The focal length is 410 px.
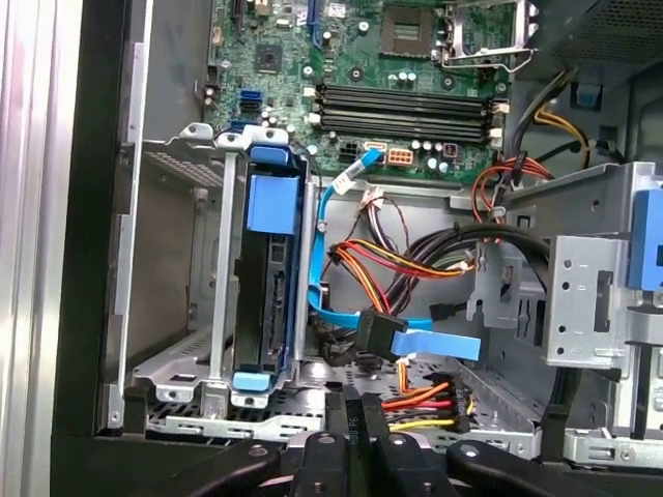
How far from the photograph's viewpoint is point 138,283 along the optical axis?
23.6cm

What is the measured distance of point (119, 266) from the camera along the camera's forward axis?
18.0 cm

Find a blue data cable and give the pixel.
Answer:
(351,320)

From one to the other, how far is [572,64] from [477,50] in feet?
0.24

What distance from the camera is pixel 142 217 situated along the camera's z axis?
9.50 inches

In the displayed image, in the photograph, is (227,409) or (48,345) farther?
(48,345)

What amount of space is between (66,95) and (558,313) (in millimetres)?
401

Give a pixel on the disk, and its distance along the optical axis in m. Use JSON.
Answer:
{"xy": [267, 281], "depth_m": 0.195}

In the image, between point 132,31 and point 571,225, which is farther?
point 571,225

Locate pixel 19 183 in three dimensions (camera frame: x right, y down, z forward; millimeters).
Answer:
(-266, -60, 345)

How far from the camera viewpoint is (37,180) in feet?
1.13

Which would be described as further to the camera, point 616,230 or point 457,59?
point 457,59

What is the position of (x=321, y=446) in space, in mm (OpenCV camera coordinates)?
(-3, 51, 108)

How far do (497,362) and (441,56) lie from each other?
9.81 inches

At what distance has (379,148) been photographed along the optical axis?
323 mm

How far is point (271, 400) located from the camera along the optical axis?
205 mm

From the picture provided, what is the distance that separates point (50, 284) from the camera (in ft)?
1.14

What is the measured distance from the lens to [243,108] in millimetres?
322

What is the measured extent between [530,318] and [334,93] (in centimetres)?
24.3
